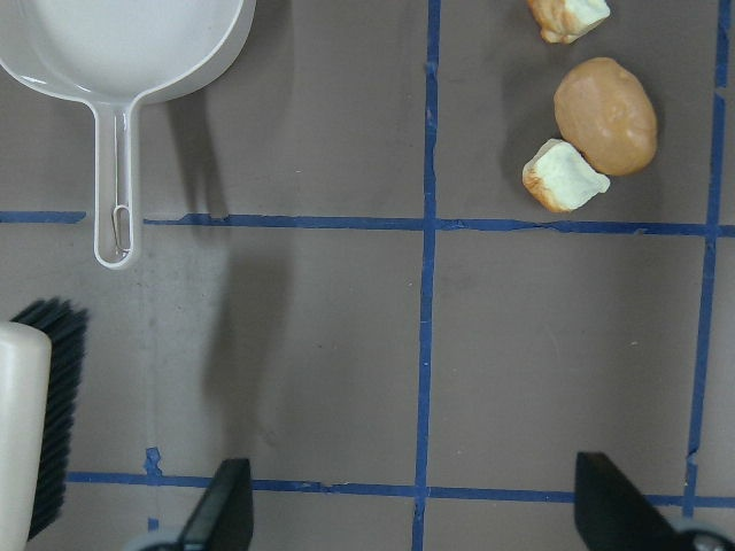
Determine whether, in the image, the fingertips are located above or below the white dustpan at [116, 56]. The fingertips appear below the white dustpan at [116, 56] in the image.
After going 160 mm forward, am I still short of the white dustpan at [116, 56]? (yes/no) yes
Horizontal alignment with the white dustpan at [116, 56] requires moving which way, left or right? Pretty sure it's left.
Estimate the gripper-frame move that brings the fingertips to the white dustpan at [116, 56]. You'd move 228 mm to the left, 210 mm up and 317 mm forward.
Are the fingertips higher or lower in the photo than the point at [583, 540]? In the photo, the fingertips appear higher than the point at [583, 540].
